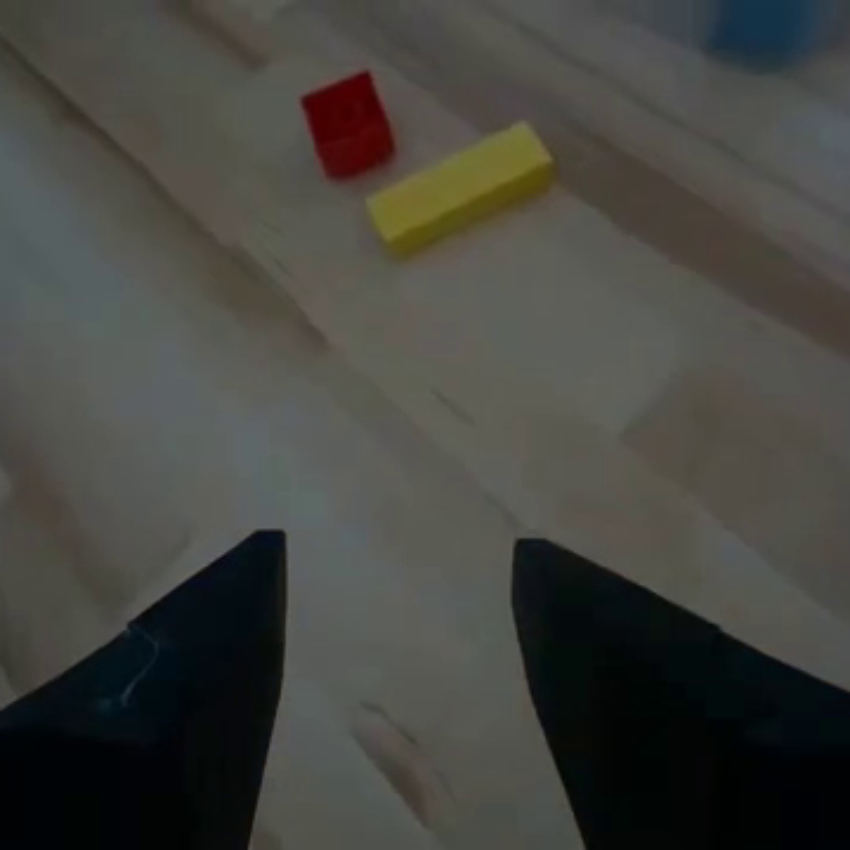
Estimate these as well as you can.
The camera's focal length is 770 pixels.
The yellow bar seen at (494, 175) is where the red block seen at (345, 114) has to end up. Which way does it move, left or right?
right

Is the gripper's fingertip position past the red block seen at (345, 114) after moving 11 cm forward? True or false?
false

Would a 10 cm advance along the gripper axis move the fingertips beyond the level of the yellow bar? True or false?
false

